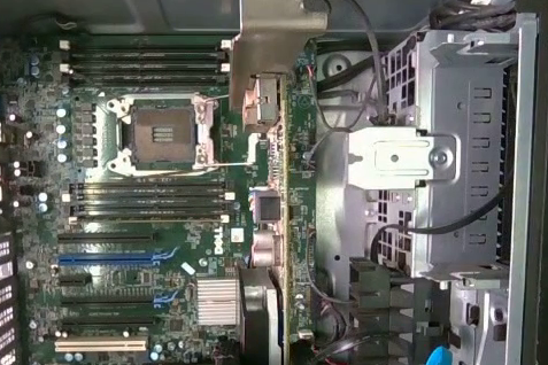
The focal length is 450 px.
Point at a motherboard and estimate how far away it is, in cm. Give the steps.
Location: (146, 195)
Opposite edges: (148, 37), (148, 362)
Size in the image = 362 - 37 = 325 px
Actual size ≈ 30.6 cm
Distance from the camera = focal length × actual size / size in the image = 450 × 30.6 / 325 = 42.4 cm
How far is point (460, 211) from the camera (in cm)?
35.9
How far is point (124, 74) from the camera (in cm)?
41.6
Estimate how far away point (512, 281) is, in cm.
29.6
